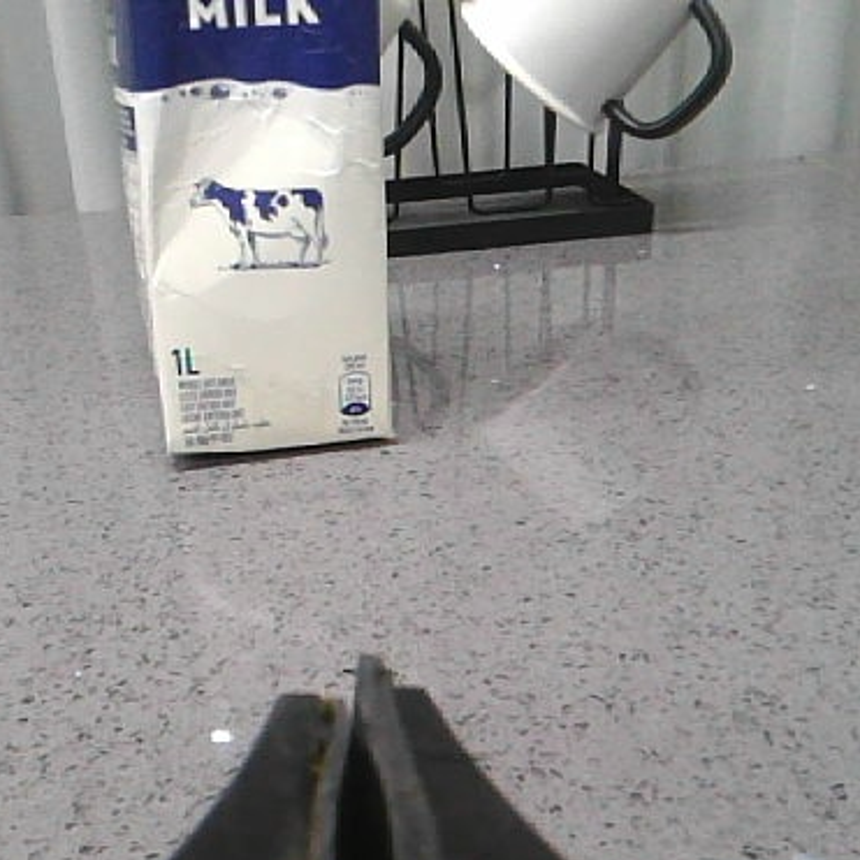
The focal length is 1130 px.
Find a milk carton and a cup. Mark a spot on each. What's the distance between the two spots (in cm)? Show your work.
Milk carton: pixel (246, 98), depth ≈ 31.6 cm
Cup: pixel (578, 52), depth ≈ 52.6 cm
Difference in the image plane ≈ 16.5 cm
Depth difference = 52.6 - 31.6 = 21.0 cm
Distance = √(difference in the image plane² + depth difference²) = √(16.5² + 21.0²) = 26.7 cm
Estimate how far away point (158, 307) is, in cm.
33.6
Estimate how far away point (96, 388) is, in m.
0.44
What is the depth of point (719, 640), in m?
0.26
